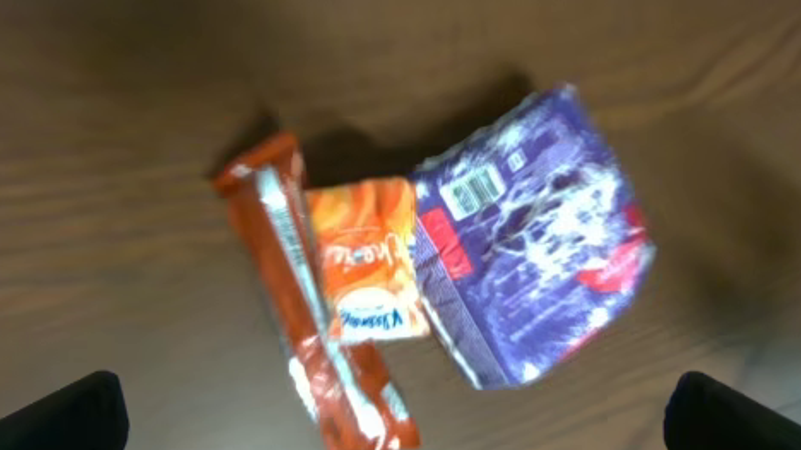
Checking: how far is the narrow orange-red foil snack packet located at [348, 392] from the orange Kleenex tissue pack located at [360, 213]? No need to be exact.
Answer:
approximately 0.09 metres
